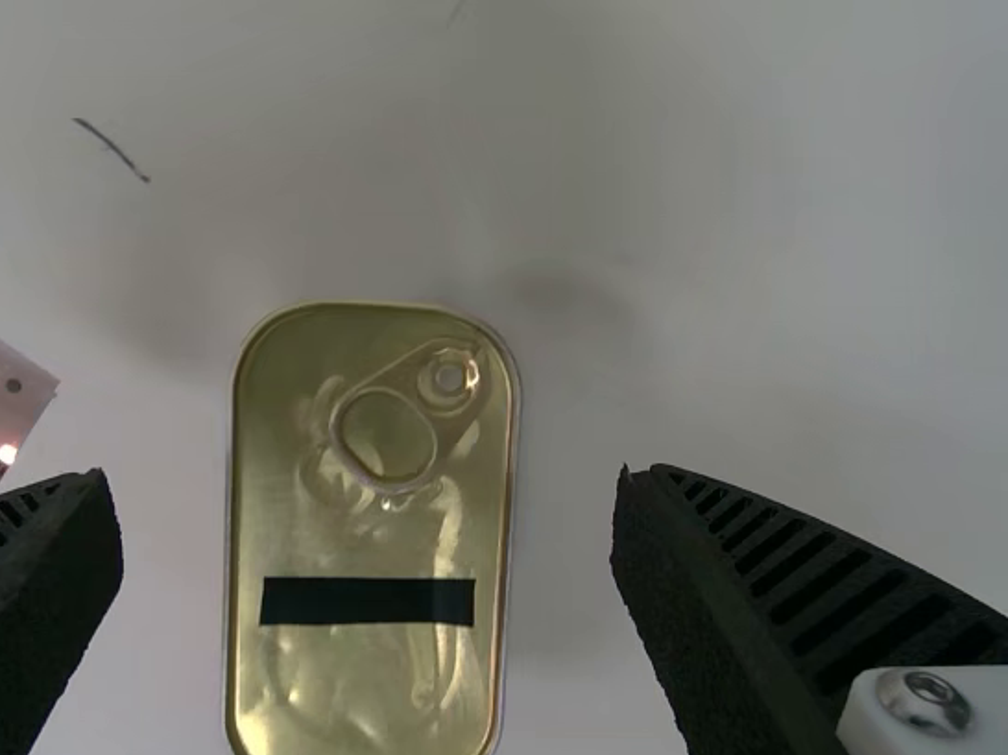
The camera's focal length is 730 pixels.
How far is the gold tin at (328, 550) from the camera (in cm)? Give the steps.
Actual size ≈ 7.2 cm
Edge pixels: (229, 547), (506, 556)
Apparent size = √((506 − 229)² + (556 − 547)²) = 277 px
Depth = focal length × actual size ÷ apparent size = 730 × 7.2 ÷ 277 = 19.0 cm
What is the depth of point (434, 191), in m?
0.18
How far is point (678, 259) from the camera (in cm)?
19.2
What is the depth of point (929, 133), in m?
0.19
